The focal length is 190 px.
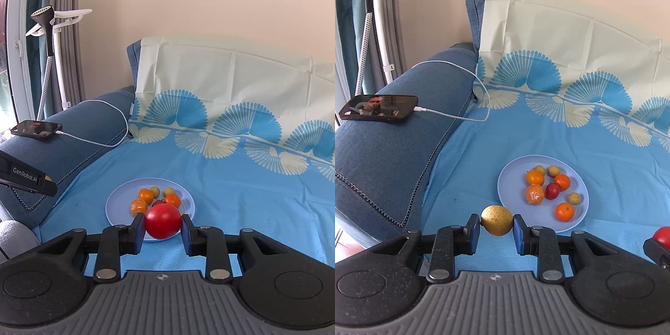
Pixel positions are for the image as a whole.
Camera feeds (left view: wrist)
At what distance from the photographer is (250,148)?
0.648m

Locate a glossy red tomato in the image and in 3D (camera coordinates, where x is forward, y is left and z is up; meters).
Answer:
[163,221], at (0.125, 0.003, -0.036)

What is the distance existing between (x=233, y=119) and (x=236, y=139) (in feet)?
0.267

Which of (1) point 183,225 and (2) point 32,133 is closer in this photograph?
(1) point 183,225

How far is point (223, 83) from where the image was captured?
65.7cm

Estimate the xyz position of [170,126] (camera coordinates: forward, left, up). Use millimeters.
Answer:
(779, -14, 167)

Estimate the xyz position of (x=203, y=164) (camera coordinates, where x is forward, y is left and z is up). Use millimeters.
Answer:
(587, -111, 9)

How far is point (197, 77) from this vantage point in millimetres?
678

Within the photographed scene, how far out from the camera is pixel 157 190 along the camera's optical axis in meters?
0.459

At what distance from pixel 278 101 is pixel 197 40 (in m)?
0.388

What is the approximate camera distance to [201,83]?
0.683 metres

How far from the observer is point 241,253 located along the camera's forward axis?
8.3 cm

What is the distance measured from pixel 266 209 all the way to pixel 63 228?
1.565 ft

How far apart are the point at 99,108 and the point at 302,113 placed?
2.438 ft

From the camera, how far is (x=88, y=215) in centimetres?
39.7

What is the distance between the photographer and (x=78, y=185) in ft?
1.612

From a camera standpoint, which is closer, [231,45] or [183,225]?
[183,225]

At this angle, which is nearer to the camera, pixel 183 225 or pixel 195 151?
pixel 183 225
